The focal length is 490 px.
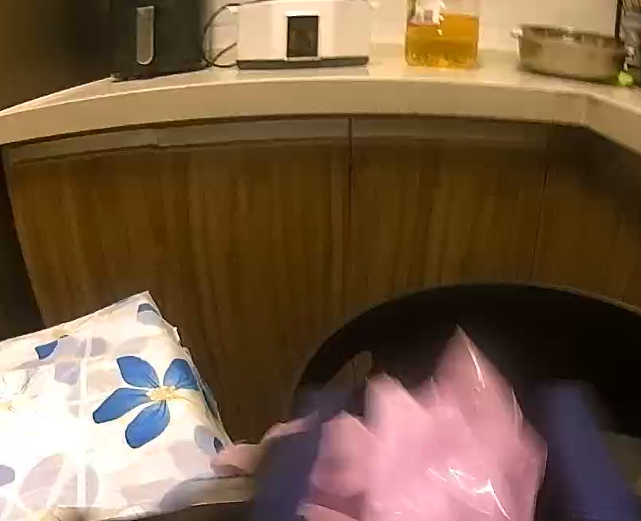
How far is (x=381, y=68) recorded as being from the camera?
79.6 centimetres

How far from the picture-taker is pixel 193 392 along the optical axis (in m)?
0.344

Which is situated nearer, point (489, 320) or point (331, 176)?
point (489, 320)

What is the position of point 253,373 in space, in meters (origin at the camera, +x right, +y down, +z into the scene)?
(-0.125, 0.198, 0.863)

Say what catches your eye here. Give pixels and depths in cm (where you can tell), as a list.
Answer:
- pink plastic bag (431, 487)
- floral cloth (87, 392): 33.5 cm

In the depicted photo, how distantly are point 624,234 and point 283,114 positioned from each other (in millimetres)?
492

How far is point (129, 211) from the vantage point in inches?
29.34

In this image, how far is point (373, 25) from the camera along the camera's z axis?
109.2cm

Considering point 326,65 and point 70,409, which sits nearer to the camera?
point 70,409

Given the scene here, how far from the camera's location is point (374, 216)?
2.384 ft

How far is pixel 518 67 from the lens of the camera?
3.401 ft

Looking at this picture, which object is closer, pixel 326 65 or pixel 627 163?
pixel 627 163

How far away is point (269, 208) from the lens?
2.398 ft

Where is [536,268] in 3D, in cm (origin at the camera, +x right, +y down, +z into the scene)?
(34.9, 1.2, 74.8)

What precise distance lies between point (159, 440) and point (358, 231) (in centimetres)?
49.9

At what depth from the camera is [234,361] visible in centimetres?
85.5

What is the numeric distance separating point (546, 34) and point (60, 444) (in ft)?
3.493

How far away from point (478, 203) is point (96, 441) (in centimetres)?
60.7
